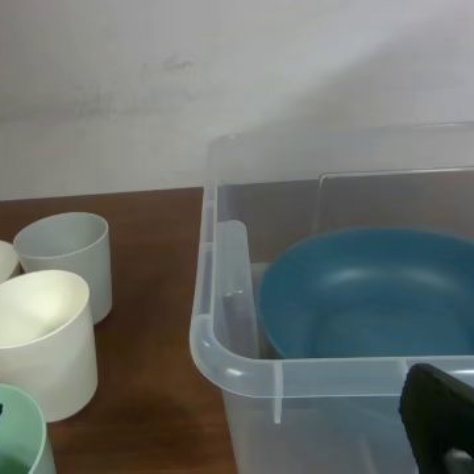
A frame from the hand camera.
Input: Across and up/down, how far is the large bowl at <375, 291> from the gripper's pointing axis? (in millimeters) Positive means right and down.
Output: [+141, +121]
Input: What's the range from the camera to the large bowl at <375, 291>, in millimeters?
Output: 349
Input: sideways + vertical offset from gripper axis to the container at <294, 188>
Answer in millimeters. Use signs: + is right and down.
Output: [+78, +52]
